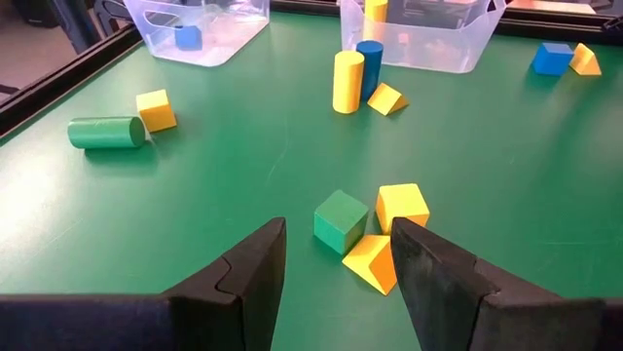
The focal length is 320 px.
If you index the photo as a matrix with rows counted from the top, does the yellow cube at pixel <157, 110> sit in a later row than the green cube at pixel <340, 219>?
no

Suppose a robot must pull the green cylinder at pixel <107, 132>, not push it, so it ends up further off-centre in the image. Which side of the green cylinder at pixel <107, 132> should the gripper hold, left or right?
left

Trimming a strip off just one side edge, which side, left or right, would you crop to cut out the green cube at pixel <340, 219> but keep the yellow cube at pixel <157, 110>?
right

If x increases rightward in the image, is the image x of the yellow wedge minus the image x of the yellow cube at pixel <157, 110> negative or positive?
positive

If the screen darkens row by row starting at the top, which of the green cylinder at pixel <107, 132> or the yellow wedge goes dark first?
the green cylinder

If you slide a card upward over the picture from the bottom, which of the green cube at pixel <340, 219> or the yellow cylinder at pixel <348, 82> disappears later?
the yellow cylinder

